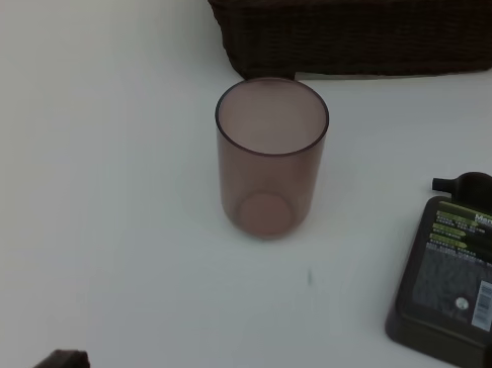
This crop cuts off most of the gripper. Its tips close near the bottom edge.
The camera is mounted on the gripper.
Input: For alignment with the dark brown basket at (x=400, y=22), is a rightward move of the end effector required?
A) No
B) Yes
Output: B) Yes
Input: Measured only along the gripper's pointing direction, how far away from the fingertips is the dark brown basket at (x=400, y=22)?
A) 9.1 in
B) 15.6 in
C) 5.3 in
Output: B) 15.6 in
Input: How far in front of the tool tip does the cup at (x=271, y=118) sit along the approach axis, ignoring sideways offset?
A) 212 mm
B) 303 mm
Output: B) 303 mm
